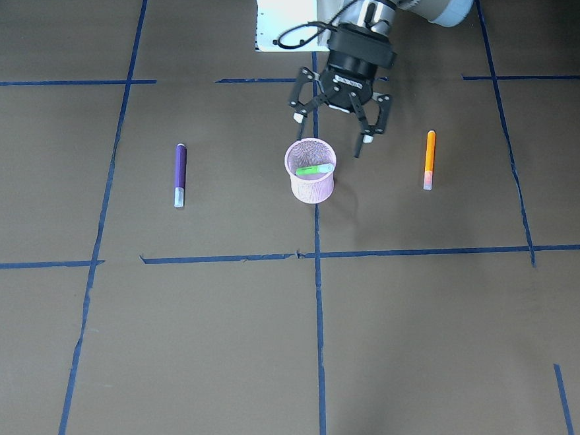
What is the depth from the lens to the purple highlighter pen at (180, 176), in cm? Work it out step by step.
Actual size ~ 13.3 cm
Opposite edges: (180, 143), (180, 208)
Apparent size = 208 - 143 = 65 px
Focal length ~ 460 px
Distance = focal length * actual size / apparent size = 460 * 13.3 / 65 = 94.1 cm
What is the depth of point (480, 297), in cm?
81.4
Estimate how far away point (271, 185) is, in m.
0.885
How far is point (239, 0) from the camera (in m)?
1.078
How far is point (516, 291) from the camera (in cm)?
82.2
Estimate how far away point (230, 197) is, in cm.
87.7
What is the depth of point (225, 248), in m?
0.832
